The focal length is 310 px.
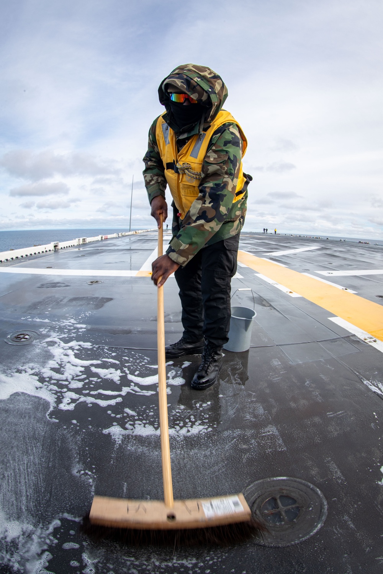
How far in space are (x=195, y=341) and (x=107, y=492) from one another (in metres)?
1.47

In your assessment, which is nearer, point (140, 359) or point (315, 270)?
point (140, 359)

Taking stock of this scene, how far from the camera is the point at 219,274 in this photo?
87.0 inches

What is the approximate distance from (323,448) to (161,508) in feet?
2.85

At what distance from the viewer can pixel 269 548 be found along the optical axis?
108cm

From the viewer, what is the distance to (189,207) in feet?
7.11

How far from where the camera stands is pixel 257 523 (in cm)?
114

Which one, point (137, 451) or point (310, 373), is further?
point (310, 373)

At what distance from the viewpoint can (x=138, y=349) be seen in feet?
8.53

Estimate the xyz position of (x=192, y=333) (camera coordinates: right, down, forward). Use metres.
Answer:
(0.01, 0.39, 2.64)

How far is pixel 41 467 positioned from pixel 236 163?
6.24 feet

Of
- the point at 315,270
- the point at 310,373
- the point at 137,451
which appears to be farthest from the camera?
the point at 315,270

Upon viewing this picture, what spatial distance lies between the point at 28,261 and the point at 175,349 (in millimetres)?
6126

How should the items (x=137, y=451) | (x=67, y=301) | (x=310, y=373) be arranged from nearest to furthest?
(x=137, y=451), (x=310, y=373), (x=67, y=301)

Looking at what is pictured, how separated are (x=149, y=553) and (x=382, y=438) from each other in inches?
50.3

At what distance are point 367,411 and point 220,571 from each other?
1279 millimetres

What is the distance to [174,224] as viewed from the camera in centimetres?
258

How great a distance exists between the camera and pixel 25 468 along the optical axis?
1.39 meters

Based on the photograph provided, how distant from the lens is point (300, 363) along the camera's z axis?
2441 millimetres

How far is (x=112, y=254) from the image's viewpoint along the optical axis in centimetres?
917

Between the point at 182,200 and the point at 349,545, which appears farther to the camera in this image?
the point at 182,200

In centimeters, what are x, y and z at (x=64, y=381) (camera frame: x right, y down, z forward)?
(-84, 63, 207)

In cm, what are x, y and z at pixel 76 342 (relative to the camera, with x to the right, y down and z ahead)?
(-99, 48, 269)
